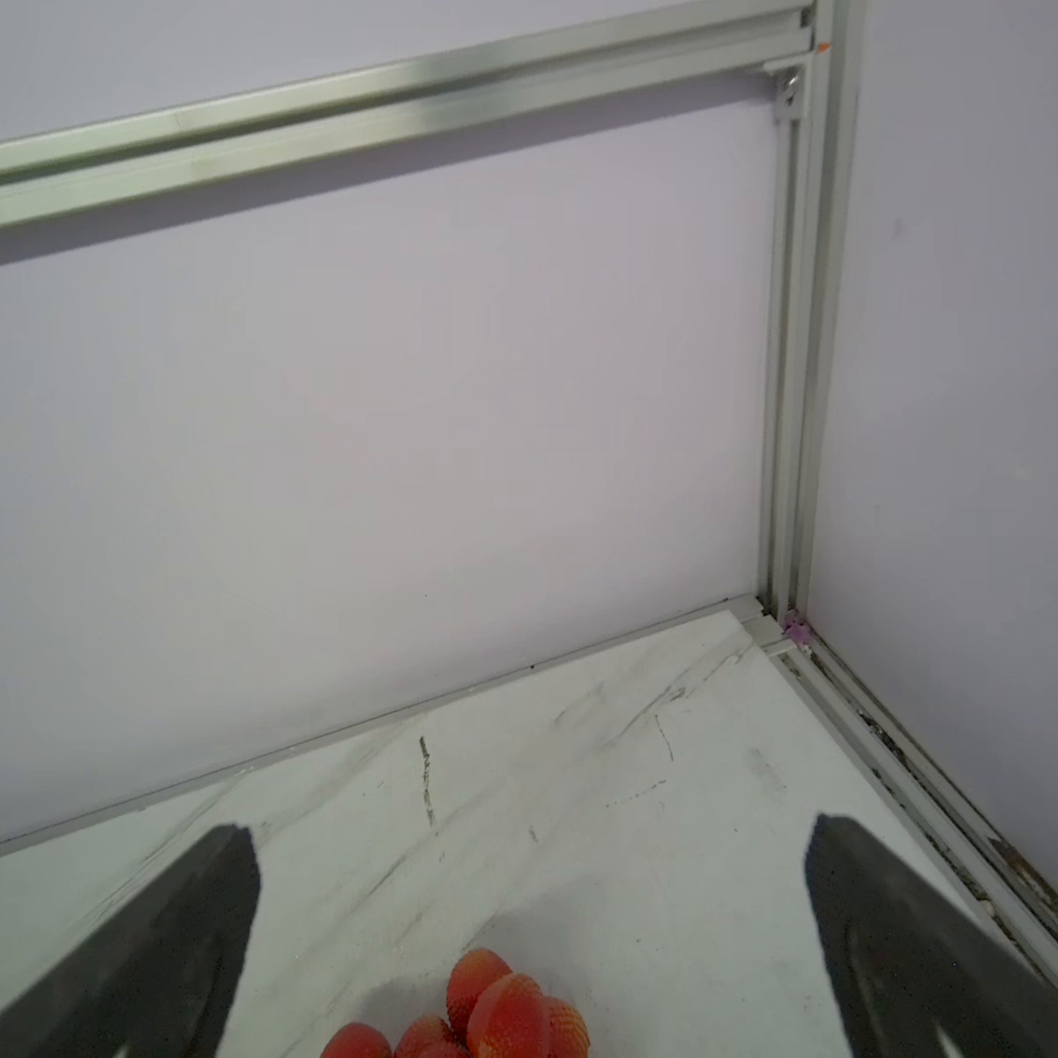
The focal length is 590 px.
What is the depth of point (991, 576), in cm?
34.3
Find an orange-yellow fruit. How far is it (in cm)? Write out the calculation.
Location: (514, 1011)
Opposite edges: (471, 1016), (548, 1016)
Apparent span = 548 - 471 = 77 px
True span ~ 3.4 cm
Depth = focal length * true span / apparent span = 590 * 3.4 / 77 = 26.1 cm
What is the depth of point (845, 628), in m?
0.488
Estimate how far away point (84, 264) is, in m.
0.326
